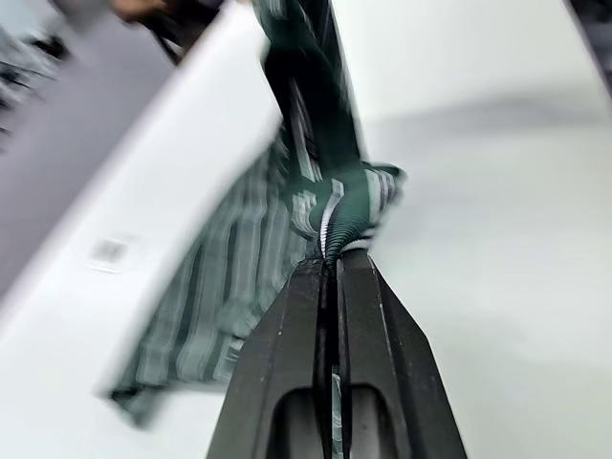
Relative to the camera, the surface at x=156, y=398 sits at a depth of 11 inches.
The distance between the lens and the surface at x=213, y=289 is 12 inches.
In terms of distance to the camera, between the surface at x=318, y=154 and the surface at x=143, y=407 the larger belongs to the surface at x=143, y=407.
In this image, the depth of the surface at x=202, y=288 is roughly 12 inches.
